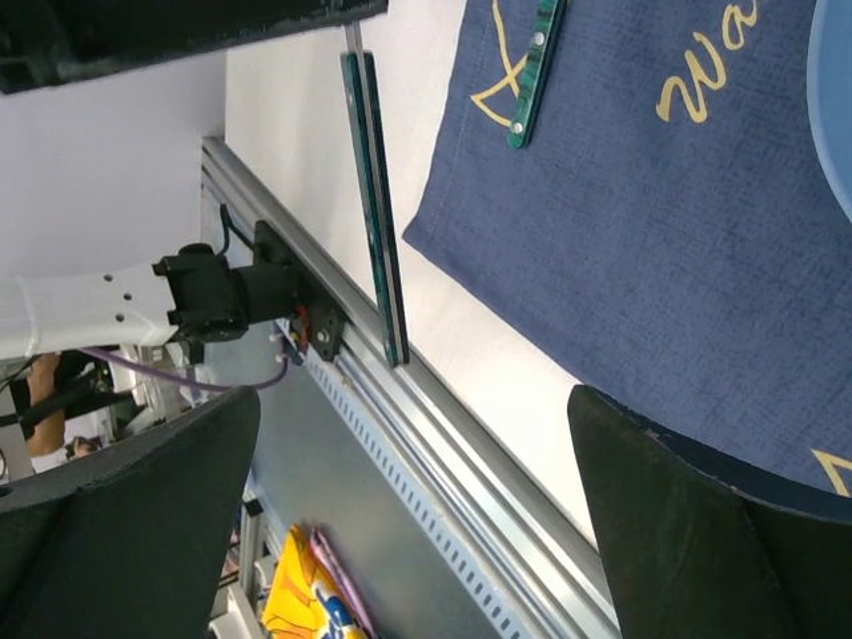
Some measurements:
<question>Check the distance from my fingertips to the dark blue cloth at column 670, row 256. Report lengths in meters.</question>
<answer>0.164 metres</answer>
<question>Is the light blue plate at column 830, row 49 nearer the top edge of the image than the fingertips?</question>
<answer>yes</answer>
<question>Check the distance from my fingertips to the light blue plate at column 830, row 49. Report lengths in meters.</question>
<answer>0.174 metres</answer>
